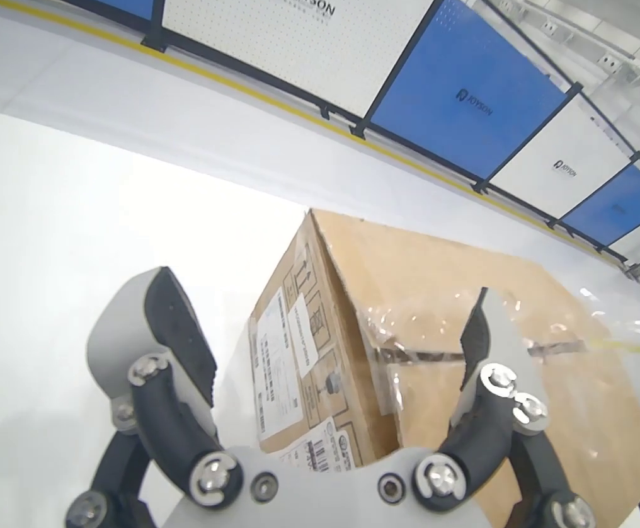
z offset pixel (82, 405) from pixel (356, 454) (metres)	0.08
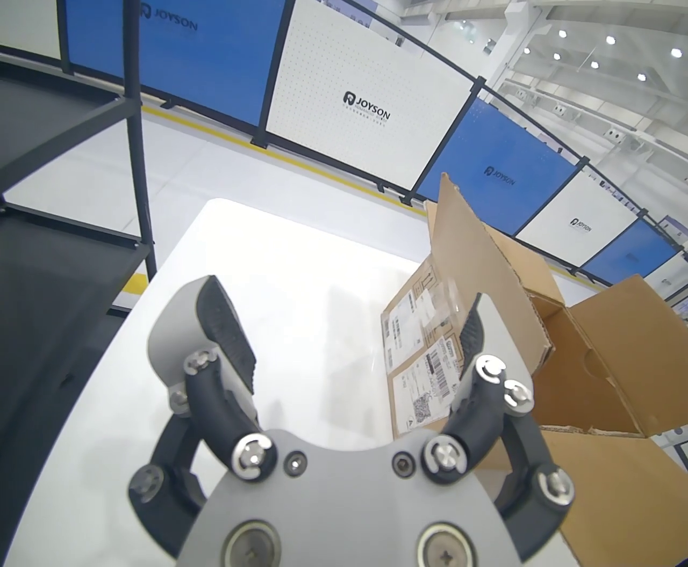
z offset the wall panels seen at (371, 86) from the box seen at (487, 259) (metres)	1.74
